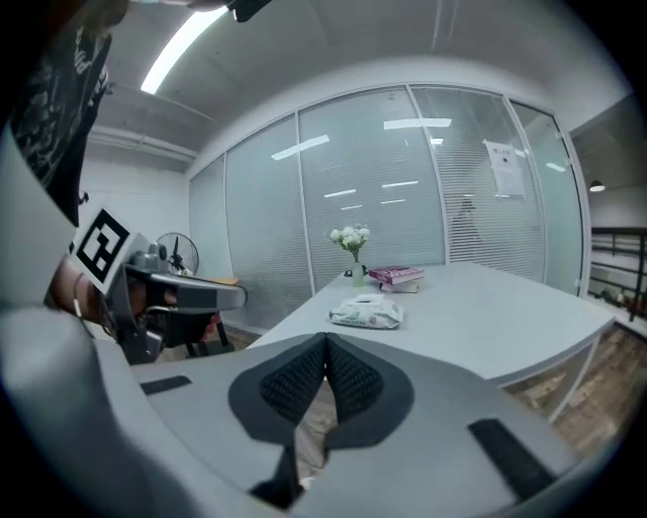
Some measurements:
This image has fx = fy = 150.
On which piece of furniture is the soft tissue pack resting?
The tissue pack is resting on the white table.

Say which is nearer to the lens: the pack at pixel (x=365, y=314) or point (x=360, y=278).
The pack at pixel (x=365, y=314)

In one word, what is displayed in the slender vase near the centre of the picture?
Flowers

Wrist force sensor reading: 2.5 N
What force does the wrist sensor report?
2.5 N

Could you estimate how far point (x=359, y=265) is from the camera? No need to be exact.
75 centimetres

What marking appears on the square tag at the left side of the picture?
The tag bears a blocky black-and-white marker pattern.

